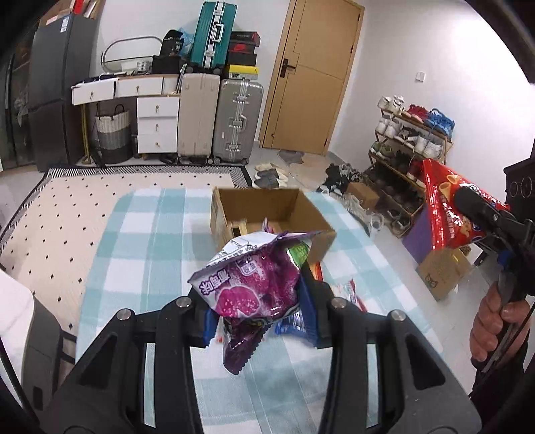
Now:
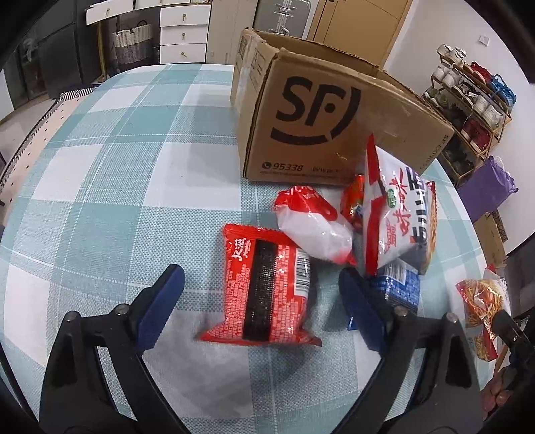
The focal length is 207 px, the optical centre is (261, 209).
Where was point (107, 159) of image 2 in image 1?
[152, 269]
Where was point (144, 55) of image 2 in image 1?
[123, 142]
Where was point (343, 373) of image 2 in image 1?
[279, 353]
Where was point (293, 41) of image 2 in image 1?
[241, 191]
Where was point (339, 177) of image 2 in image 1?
hidden
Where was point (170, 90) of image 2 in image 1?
[172, 220]
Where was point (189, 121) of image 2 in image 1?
[191, 246]
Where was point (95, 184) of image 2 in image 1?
[150, 283]
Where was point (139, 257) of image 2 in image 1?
hidden
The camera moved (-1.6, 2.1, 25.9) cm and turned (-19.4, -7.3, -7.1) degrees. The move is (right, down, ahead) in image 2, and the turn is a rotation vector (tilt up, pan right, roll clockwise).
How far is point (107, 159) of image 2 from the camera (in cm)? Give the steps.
In image 1: (152, 269)
Lens distortion: too large to triangulate
Depth by eye ≈ 18.4 cm
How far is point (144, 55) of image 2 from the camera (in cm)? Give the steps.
In image 1: (123, 142)
Lens distortion: too large to triangulate
Depth by eye ≈ 128.7 cm
